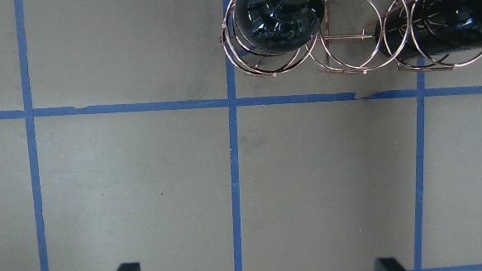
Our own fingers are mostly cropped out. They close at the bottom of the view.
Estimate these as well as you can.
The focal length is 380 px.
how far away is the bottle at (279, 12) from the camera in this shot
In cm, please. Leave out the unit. 27.8
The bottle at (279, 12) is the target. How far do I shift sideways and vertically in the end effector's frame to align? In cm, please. 2.6 to the right, 13.1 up
